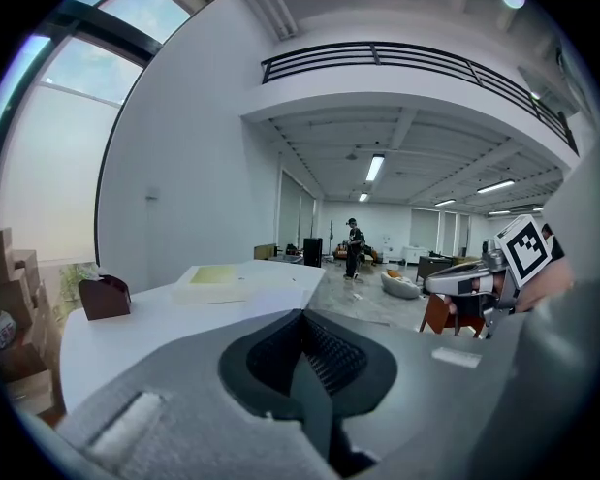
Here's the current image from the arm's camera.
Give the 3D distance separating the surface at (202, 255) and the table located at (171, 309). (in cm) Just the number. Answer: 103.9
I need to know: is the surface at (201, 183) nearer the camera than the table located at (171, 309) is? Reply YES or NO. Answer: NO.
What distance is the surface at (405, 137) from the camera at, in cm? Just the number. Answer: 177.0
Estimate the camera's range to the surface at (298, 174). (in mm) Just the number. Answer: 3471
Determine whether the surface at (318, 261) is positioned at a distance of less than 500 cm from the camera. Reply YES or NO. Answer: YES.
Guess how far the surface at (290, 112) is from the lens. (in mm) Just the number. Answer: 1400
